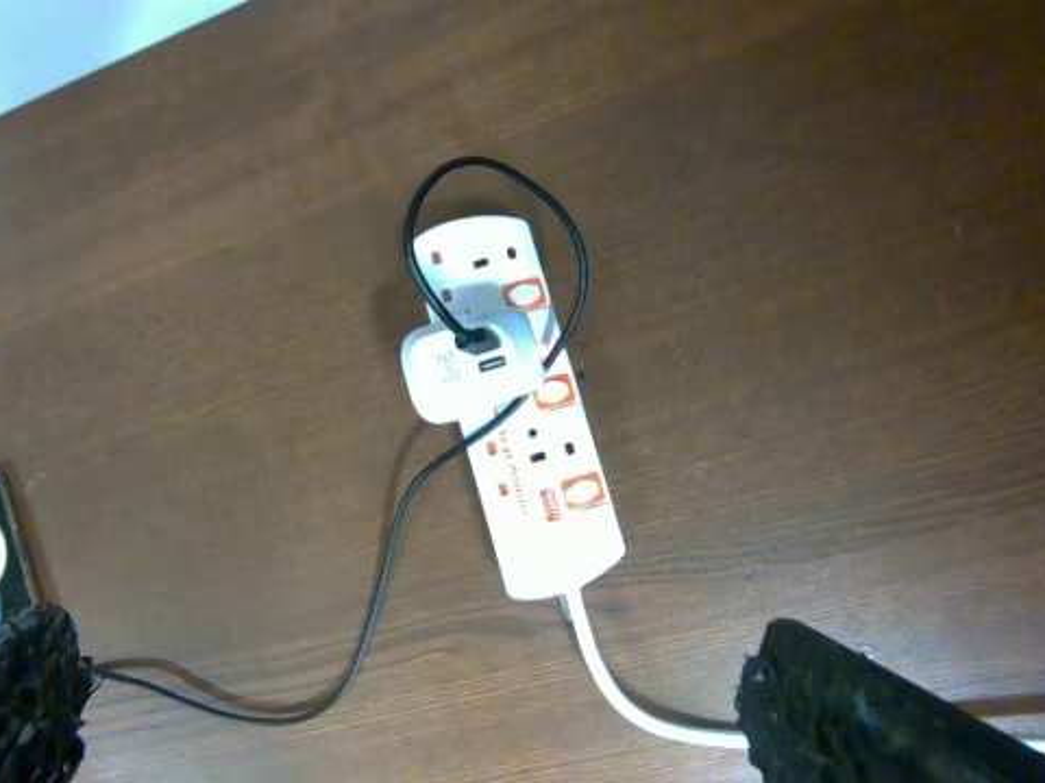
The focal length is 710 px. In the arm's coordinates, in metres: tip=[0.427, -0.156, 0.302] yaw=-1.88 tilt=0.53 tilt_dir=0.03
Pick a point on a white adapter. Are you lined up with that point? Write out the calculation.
White adapter: pixel (538, 468)
Where the gripper would land: (529, 495)
Offset right in the image ~ 0.005 m
Offset up in the image ~ 0.014 m
Image right, in the arm's axes = (cos(yaw), sin(yaw)) = (cos(-1.88), sin(-1.88)) = (-0.304, -0.953)
Image up, in the arm's axes = (-sin(yaw), cos(yaw)) = (0.953, -0.304)
Move = offset right * image right + offset up * image up = 0.005 * (-0.304, -0.953) + 0.014 * (0.953, -0.304) = (0.012, -0.009) m
Goal = tip + move = (0.427, -0.156) + (0.012, -0.009) = (0.439, -0.165) m
Distance to move = sqrt(0.012**2 + (-0.009)**2) = 0.015 m
Lined up (within 0.02 m)? 0.015 < 0.02, so yes
